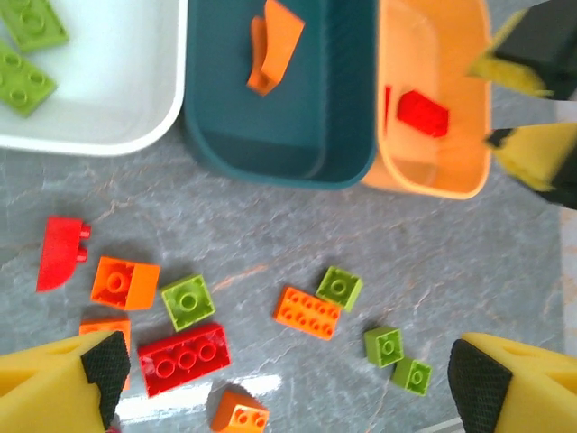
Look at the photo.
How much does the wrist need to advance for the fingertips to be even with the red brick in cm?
About 12.5 cm, forward only.

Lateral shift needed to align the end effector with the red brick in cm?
Estimate: 7.8 cm left.

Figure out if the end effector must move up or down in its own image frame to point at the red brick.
In the picture, down.

